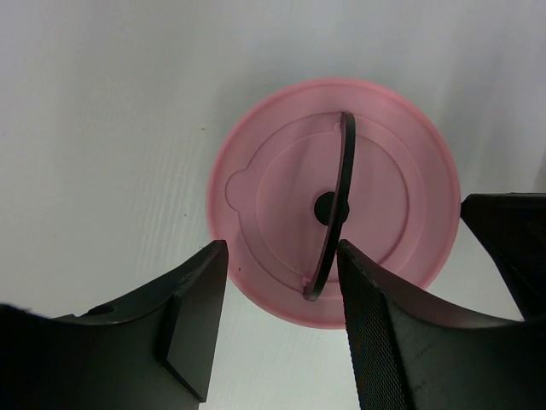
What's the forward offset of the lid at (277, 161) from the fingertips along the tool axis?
About 38 millimetres, forward only.

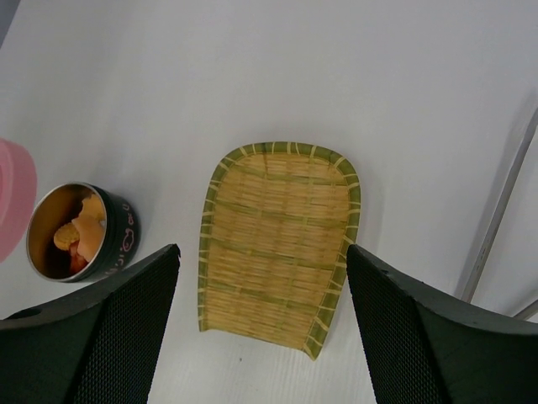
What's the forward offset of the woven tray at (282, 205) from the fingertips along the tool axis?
About 158 millimetres, forward only.

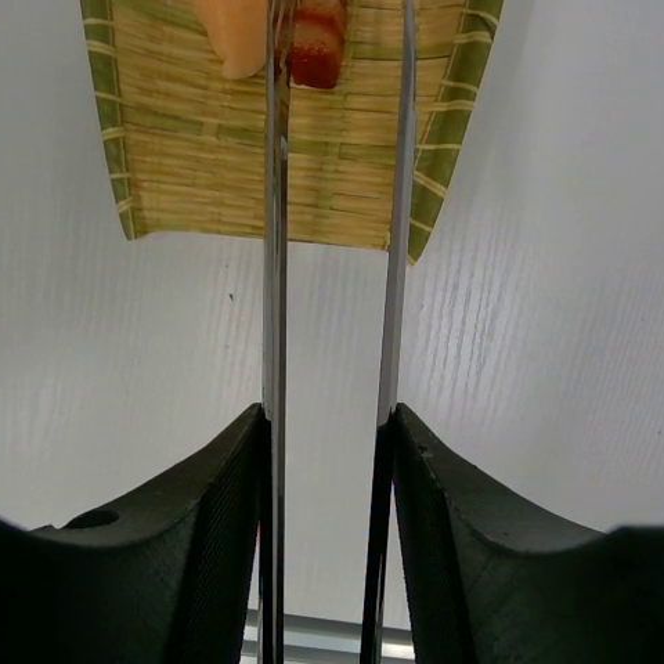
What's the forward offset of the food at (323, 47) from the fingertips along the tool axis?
About 146 millimetres, forward only.

